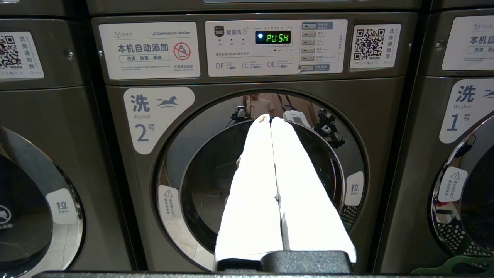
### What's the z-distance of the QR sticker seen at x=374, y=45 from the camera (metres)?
Looks like 0.53 metres.

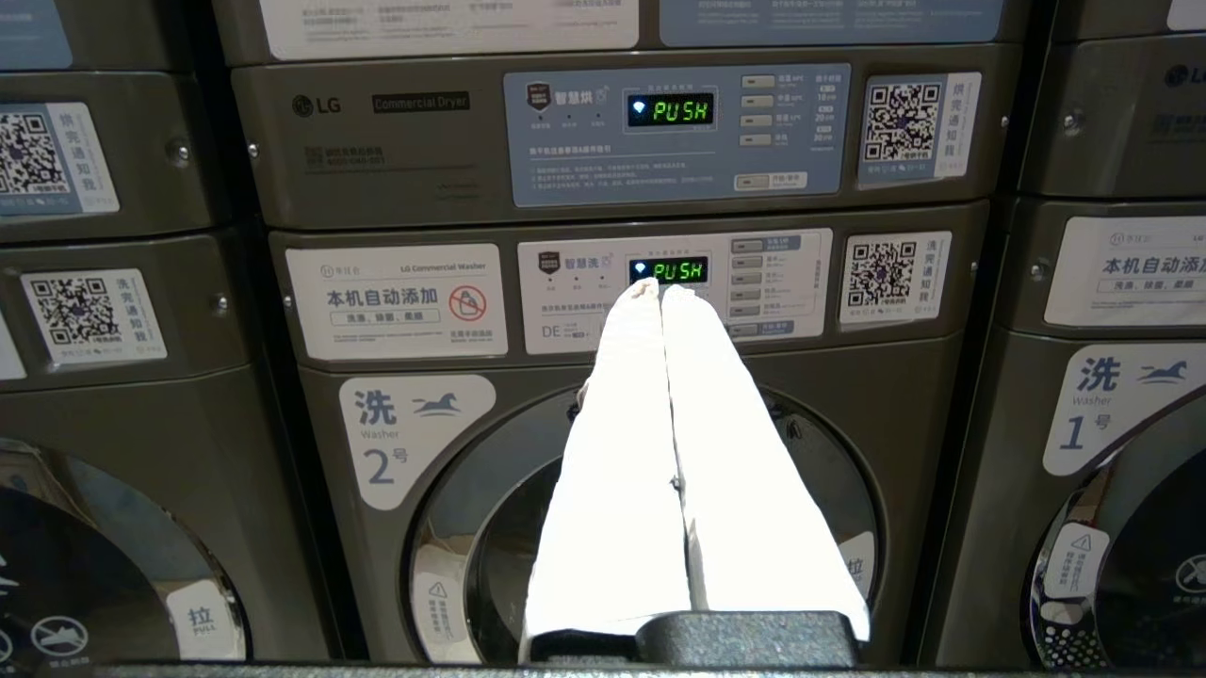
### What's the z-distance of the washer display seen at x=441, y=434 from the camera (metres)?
Looks like 0.60 metres.

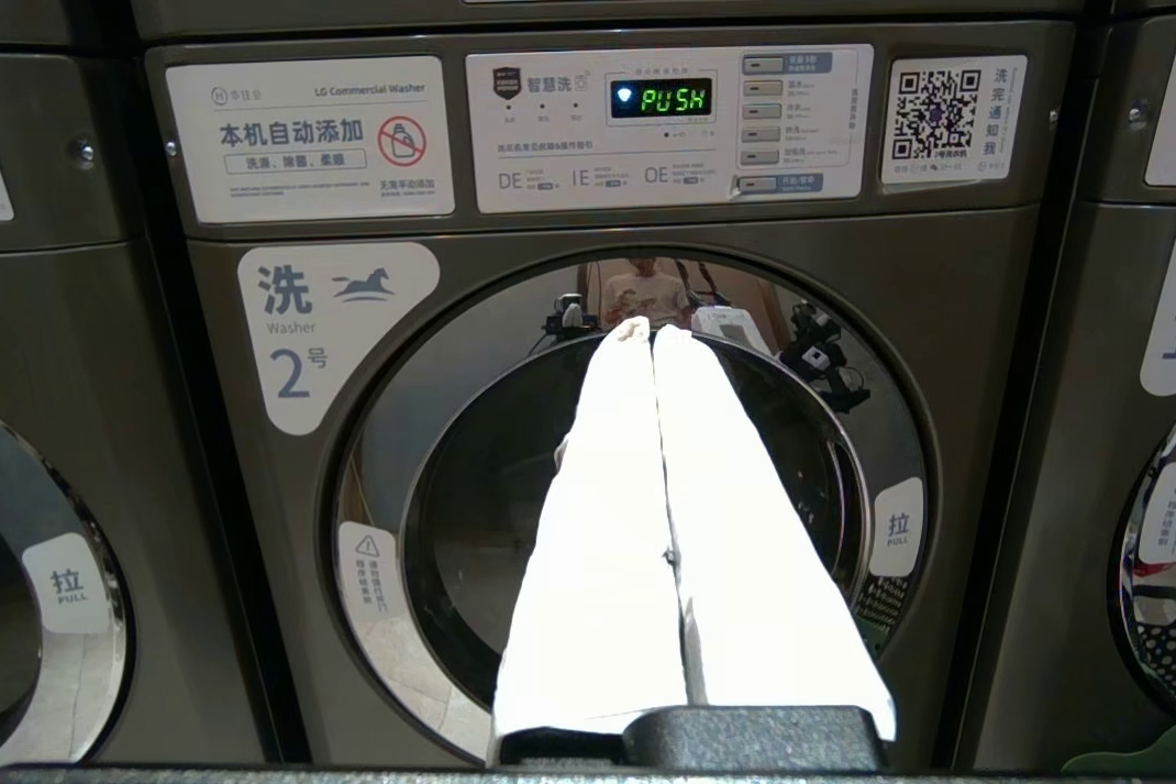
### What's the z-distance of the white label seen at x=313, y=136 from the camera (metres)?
Looks like 0.49 metres.

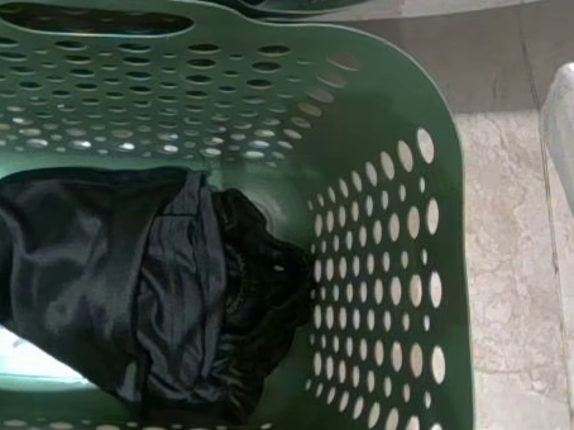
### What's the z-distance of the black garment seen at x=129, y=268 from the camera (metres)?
Looks like 0.59 metres.

